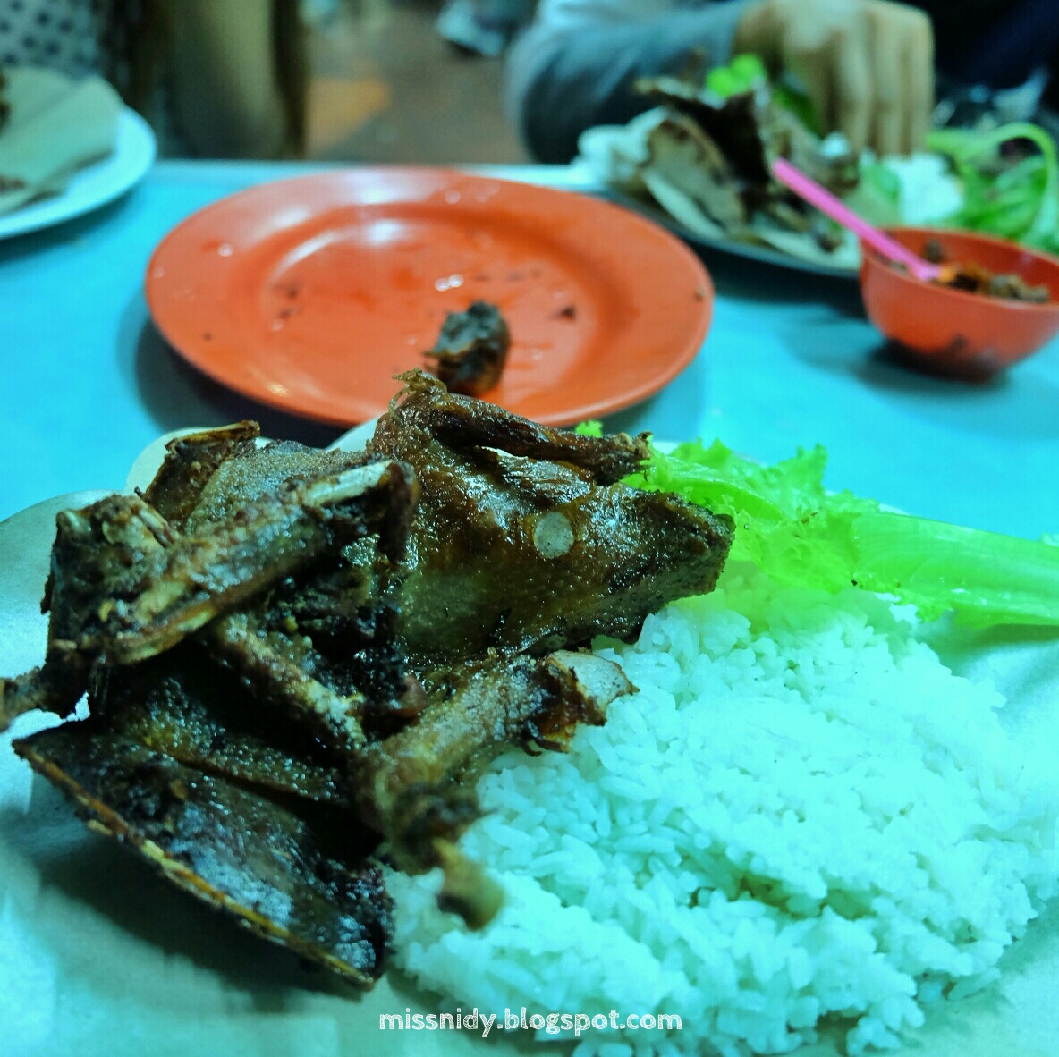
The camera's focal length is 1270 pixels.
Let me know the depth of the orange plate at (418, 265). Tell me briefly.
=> About 18 inches.
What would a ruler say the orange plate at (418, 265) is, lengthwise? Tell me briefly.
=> It comes to about 8 inches.
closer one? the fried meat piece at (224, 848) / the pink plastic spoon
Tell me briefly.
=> The fried meat piece.
